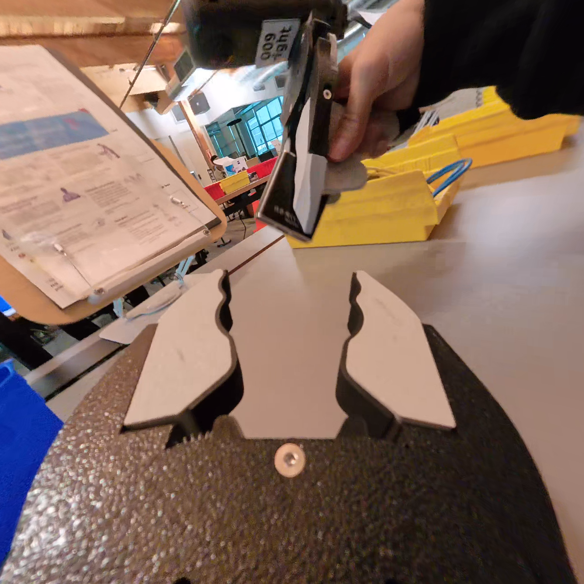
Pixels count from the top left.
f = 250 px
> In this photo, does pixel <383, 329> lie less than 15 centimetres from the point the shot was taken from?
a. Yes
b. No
a
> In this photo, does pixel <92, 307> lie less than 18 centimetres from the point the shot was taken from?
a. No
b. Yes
a
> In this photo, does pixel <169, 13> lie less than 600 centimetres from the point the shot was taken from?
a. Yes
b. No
a
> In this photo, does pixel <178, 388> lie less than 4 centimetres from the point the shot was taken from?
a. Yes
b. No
b
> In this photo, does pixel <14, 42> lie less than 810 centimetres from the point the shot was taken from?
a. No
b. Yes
b
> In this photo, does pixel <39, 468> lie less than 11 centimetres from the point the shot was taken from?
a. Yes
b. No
b
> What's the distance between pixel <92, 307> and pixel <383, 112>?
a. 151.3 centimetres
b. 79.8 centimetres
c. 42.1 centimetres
c
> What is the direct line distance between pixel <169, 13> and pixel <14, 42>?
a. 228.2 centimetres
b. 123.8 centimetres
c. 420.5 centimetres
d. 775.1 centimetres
a
